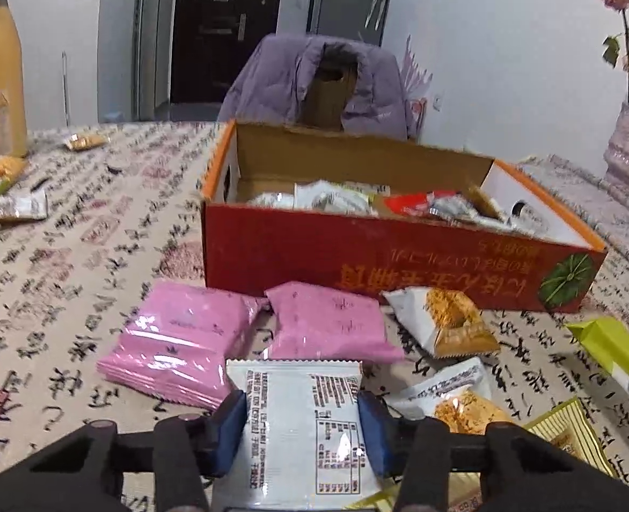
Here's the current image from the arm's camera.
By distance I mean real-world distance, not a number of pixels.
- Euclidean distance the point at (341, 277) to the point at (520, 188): 0.3 m
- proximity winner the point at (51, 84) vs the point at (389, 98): the point at (389, 98)
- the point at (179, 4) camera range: 3.8 m
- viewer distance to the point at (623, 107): 0.6 m
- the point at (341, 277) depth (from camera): 0.3 m
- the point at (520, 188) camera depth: 0.4 m
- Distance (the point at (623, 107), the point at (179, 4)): 4.6 m
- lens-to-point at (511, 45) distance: 1.2 m
